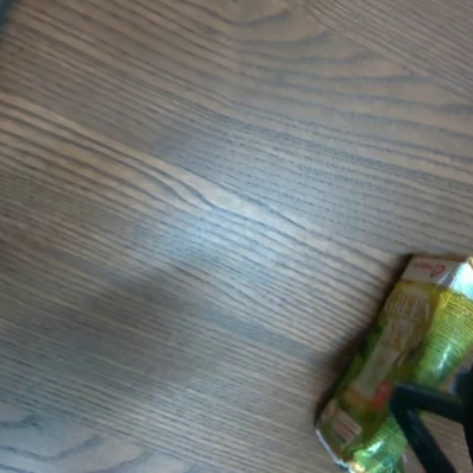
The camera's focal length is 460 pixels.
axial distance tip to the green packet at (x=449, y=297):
13 centimetres
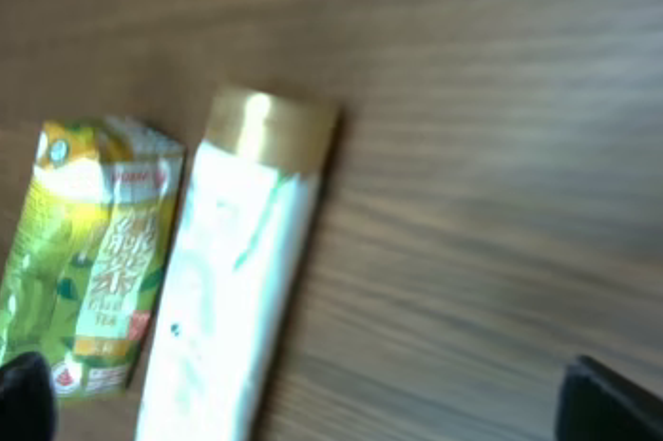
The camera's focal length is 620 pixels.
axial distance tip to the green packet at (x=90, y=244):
16 centimetres
